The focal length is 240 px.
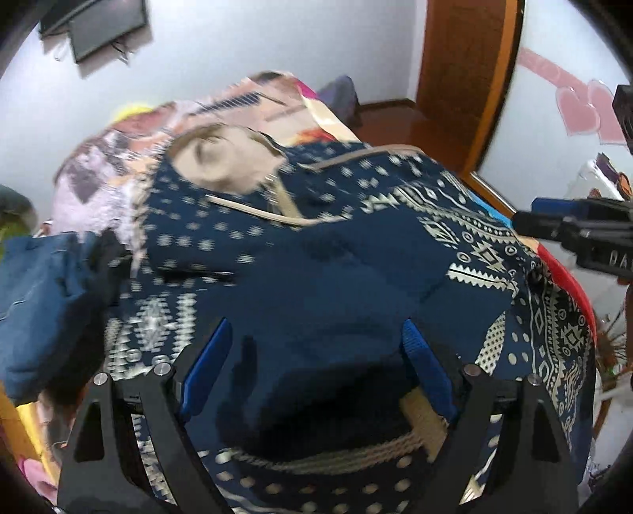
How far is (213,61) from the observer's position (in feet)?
2.93

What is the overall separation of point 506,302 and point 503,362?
0.166 ft

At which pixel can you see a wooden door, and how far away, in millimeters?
(467, 79), 1170 millimeters

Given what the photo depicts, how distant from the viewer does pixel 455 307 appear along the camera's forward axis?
14.0 centimetres

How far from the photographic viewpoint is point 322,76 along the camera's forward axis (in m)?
1.31

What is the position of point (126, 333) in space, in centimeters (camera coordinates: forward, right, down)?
(16.1, -17.3, 7.1)

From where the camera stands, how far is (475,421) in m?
0.04

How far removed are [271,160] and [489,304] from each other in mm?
253

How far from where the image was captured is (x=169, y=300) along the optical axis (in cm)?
18.9

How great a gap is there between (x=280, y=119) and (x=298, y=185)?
0.42m

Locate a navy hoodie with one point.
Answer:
(316, 257)

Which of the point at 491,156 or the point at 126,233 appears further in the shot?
the point at 491,156

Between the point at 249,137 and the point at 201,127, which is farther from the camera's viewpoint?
the point at 201,127

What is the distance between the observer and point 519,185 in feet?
2.72

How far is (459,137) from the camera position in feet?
5.07

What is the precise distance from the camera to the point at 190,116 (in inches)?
17.91

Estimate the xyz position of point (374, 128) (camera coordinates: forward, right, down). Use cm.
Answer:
(150.4, 39.7, -88.8)

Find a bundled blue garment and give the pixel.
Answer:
[40,297]

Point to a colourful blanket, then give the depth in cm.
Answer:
(257, 106), 52.5 cm

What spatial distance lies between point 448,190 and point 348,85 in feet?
4.22

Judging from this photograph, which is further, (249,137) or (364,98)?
(364,98)
